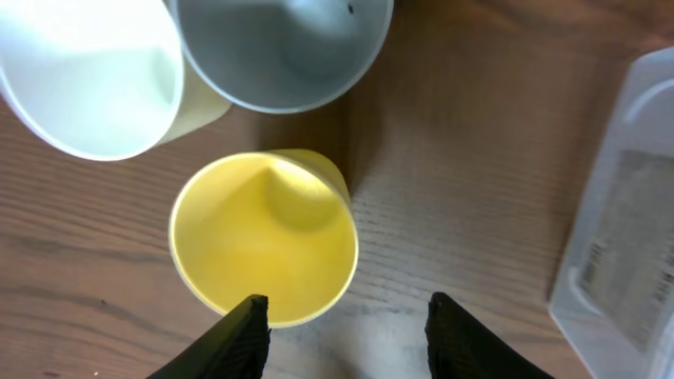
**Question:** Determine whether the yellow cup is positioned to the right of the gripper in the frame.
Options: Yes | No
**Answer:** No

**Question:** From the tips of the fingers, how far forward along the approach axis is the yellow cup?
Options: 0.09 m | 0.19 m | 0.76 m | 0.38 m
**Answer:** 0.09 m

